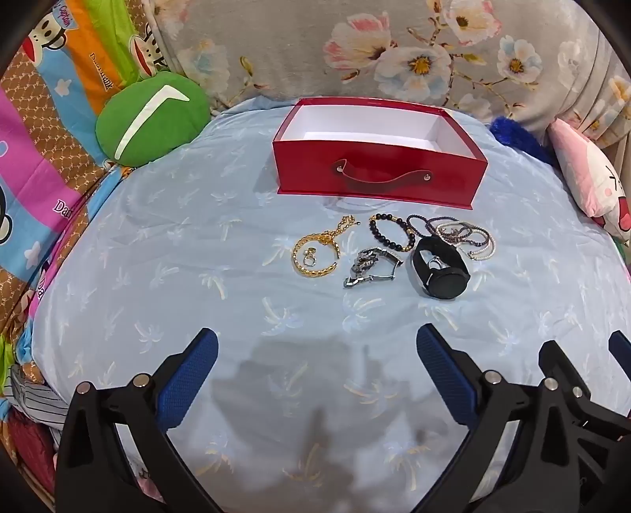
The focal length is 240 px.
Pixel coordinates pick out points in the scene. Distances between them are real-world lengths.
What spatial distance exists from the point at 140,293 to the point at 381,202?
376 millimetres

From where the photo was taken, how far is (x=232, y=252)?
30.7 cm

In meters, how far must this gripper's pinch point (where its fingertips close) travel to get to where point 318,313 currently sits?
0.121

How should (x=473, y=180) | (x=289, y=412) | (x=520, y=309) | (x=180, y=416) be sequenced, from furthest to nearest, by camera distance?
(x=473, y=180)
(x=520, y=309)
(x=289, y=412)
(x=180, y=416)

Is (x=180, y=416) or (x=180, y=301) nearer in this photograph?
(x=180, y=416)

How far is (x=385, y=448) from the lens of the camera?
0.158 meters

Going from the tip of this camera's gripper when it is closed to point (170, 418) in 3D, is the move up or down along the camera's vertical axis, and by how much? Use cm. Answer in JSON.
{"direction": "down", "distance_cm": 2.1}

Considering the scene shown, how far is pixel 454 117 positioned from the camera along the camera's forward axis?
0.510 metres

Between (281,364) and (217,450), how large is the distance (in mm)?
114

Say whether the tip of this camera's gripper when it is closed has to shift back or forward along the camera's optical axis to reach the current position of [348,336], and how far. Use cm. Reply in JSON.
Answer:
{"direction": "forward", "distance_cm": 10.1}

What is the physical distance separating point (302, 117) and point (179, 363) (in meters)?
0.532

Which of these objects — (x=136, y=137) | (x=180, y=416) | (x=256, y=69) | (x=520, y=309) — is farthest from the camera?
(x=256, y=69)

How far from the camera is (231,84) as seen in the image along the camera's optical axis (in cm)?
55.6

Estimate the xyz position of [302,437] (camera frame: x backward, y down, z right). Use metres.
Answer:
(-0.172, 0.161, -0.011)

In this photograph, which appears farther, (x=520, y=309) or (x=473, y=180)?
(x=473, y=180)

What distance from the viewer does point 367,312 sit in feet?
0.810

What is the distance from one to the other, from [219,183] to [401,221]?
32.4cm

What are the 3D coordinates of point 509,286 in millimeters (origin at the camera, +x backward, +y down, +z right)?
(-247, 40, 260)

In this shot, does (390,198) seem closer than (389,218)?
No

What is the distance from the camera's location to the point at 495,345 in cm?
20.4

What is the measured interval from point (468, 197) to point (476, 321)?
0.209 meters

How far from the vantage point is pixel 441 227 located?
0.316 m

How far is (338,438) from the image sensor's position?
16.9 cm

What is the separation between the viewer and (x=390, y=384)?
0.198m

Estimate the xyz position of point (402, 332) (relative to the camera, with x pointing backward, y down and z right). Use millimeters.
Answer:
(-229, 78, 89)

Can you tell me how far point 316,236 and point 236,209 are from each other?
0.143 m

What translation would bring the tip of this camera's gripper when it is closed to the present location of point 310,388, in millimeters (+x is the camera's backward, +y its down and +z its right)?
(-71, 87, -4)
